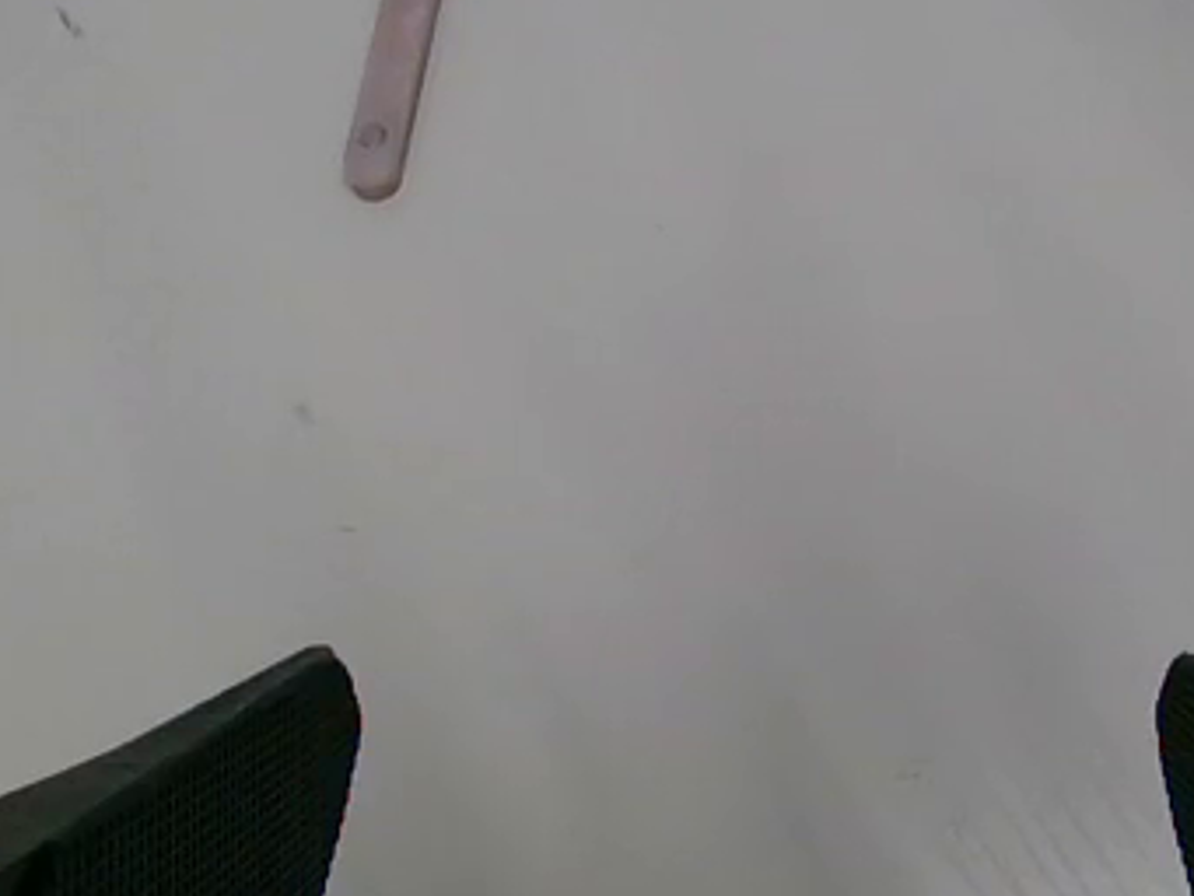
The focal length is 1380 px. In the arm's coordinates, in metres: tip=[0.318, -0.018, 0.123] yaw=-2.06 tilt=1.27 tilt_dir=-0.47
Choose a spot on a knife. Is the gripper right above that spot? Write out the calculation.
Knife: pixel (390, 127)
Where the gripper would land: (787, 858)
Error right in the image ≈ -0.088 m
Error up in the image ≈ 0.157 m
Image right, in the arm's axes = (cos(yaw), sin(yaw)) = (cos(-2.06), sin(-2.06)) = (-0.470, -0.883)
Image up, in the arm's axes = (-sin(yaw), cos(yaw)) = (0.883, -0.470)
Move = error right · image right + error up · image up = -0.088 · (-0.470, -0.883) + 0.157 · (0.883, -0.470) = (0.180, 0.004) m
Target = tip + move = (0.318, -0.018) + (0.180, 0.004) = (0.498, -0.014) m
Length of the move = √(0.180² + 0.004²) = 0.180 m
Lined up (within 0.02 m)? 0.180 ≥ 0.02, so no
